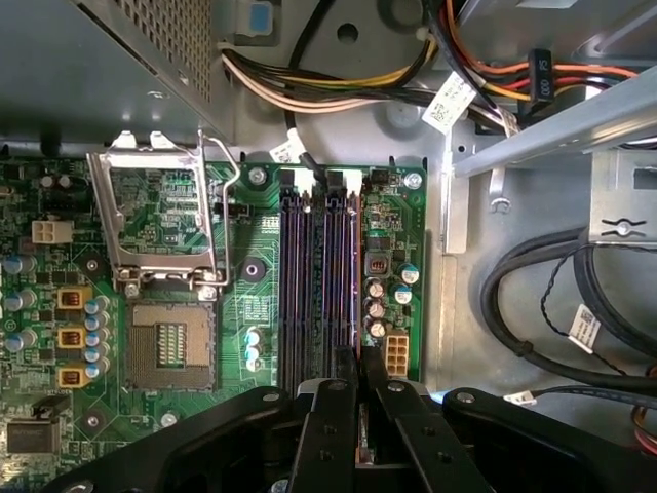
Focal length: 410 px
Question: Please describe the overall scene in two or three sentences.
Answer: A circuit board with a raised metal socket frame, memory slots and many small components lies on the left, within a metal enclosure. Bundles of cables, some bearing white labels, run along the top and right. A black gripper reaches in from the bottom edge of the image.

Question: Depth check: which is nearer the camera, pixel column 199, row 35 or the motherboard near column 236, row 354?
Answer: Pixel column 199, row 35.

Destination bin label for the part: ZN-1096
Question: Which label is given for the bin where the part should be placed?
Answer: The label is ZN-1096.

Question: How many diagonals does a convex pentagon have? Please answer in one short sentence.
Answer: A convex pentagon has five diagonals.

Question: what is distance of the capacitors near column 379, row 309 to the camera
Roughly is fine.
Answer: 18 cm.

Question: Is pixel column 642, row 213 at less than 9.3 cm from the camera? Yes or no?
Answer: No.

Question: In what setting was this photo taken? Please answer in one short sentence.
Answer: The photo shows the inside of an open metal computer case.

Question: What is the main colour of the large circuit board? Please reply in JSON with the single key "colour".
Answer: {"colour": "green"}

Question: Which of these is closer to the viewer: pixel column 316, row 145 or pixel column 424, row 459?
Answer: Pixel column 424, row 459.

